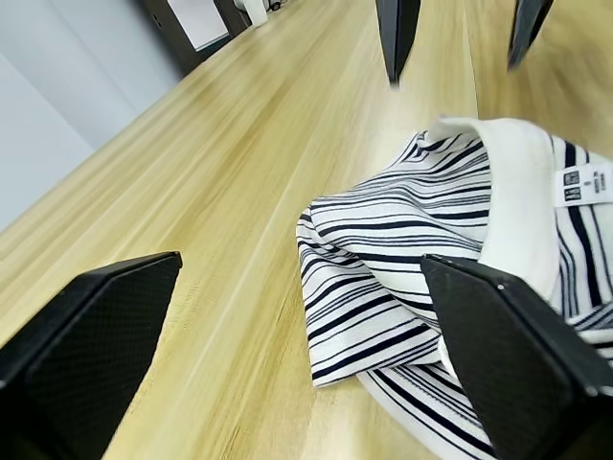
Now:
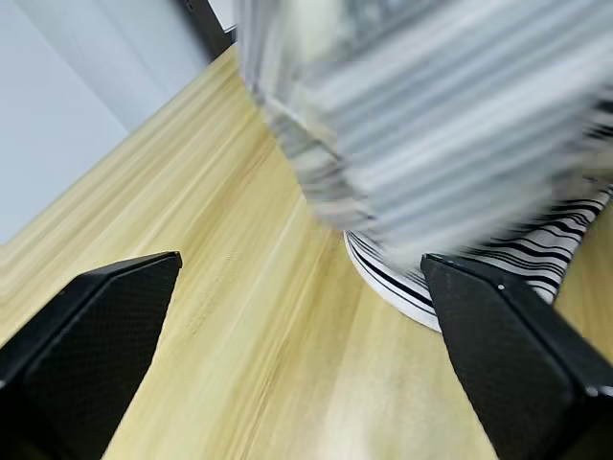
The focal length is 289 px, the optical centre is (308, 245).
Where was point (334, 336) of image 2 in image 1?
[292, 428]
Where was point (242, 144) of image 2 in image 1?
[202, 173]
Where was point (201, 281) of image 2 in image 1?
hidden
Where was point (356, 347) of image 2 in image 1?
[317, 445]
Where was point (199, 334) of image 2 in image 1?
[134, 421]
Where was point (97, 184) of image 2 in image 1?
[46, 216]
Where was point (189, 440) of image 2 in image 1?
out of view
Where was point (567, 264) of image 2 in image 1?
hidden
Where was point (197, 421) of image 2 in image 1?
out of view
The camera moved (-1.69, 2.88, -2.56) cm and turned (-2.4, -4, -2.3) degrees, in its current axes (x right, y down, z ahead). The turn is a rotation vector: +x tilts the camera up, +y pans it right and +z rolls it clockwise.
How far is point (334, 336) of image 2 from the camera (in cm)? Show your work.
Same point in image 1: (292, 428)
Lens distortion: small
With the camera's turn undone = (292, 428) rotated by (2.4, 4, 2.3) degrees = (305, 411)
Disparity in y = 411 − 336 = 75 px
Pixels from centre = 411 − 245 = 166 px
Depth = (focal length × move down − pixels from centre × move ahead) / disparity = (289 × 2.88 − 166 × (-2.56)) / 75 = (832.32 − (-424.96)) / 75 = 1257.28 / 75 = 16.8 cm
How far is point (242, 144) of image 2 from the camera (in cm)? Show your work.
Same point in image 1: (202, 173)
Lens distortion: small
With the camera's turn undone = (202, 173) rotated by (2.4, 4, 2.3) degrees = (226, 158)
Disparity in x = 226 − 242 = -16 px
Pixels from centre = 226 − 308 = -82 px
Depth = (focal length × move right − pixels from centre × move ahead) / disparity = (289 × (-1.69) − (-82) × (-2.56)) / (-16) = (-488.41 − 209.92) / (-16) = -698.33 / (-16) = 43.6 cm
